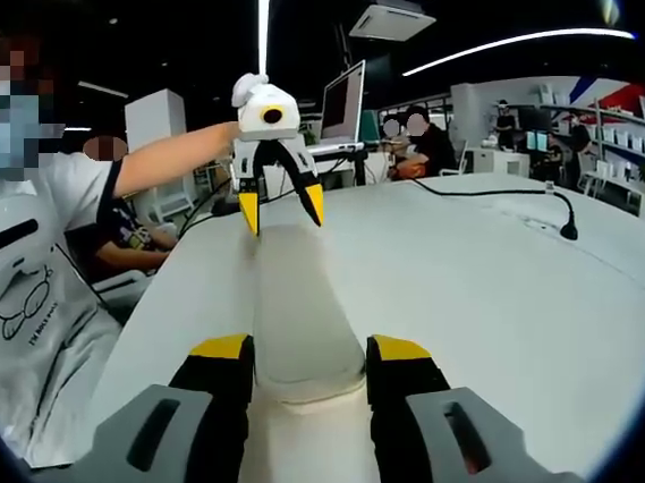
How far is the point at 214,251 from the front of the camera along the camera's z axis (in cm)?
33.1

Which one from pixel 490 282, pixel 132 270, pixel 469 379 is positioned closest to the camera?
pixel 469 379

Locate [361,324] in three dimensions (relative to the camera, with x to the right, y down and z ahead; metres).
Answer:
(0.030, 0.063, 0.173)

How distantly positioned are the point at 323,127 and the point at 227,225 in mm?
589

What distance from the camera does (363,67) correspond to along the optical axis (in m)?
0.51

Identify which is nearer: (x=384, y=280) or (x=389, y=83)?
(x=384, y=280)

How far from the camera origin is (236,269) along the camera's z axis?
0.901 ft

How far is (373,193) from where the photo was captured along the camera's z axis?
0.57 meters

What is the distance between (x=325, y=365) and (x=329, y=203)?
17.31 inches

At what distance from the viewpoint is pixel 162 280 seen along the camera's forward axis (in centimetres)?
25.6

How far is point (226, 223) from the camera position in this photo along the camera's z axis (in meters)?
0.46

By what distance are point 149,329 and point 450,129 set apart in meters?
6.18

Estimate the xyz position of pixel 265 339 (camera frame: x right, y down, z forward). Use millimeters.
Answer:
(-30, 54, 121)

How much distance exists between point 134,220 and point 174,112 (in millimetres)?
4452

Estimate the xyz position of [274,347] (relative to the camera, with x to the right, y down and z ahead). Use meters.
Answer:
(-0.024, 0.056, 0.115)

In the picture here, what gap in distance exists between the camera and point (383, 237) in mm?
323

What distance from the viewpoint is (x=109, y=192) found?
285mm

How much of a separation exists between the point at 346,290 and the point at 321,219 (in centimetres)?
9.8

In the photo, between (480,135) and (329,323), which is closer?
(329,323)

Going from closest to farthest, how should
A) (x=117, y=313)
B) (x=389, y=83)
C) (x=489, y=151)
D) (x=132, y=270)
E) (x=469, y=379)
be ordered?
(x=469, y=379) < (x=117, y=313) < (x=132, y=270) < (x=389, y=83) < (x=489, y=151)

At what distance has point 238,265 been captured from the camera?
0.930ft

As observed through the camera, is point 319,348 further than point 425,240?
No

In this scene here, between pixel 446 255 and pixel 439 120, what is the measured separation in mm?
6153
